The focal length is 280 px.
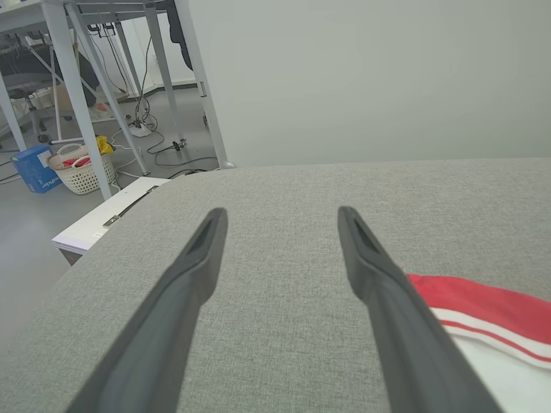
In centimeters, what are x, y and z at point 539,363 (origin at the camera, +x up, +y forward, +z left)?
(-9.2, 15.9, -15.4)

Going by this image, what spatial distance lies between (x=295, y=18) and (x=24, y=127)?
9.437 ft

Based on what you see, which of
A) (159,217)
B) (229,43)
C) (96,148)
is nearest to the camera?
(159,217)

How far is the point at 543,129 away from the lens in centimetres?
53.4

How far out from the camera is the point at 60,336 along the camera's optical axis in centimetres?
24.7

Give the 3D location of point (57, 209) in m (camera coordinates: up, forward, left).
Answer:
(-0.013, 1.311, 1.050)

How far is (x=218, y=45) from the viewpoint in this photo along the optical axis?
0.58 metres

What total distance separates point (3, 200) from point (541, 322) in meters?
2.21

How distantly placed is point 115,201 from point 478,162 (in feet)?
2.94

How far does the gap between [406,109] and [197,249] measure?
61.3 centimetres

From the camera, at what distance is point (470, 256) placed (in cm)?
24.4

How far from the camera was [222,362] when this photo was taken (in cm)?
20.8

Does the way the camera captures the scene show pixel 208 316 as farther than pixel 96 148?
No

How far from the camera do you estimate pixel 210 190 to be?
1.383ft

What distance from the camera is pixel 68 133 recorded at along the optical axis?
2.18m

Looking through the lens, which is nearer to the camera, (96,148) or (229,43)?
(229,43)

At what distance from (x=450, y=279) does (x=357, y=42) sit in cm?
48.4

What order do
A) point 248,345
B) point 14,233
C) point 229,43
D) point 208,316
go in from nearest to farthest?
point 248,345 < point 208,316 < point 229,43 < point 14,233

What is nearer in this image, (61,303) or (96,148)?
(61,303)

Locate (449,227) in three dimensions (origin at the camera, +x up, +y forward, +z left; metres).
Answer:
(-0.020, 0.275, -0.171)

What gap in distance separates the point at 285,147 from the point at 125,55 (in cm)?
220.3

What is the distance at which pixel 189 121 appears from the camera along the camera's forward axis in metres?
2.04

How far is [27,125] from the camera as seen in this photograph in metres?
2.33
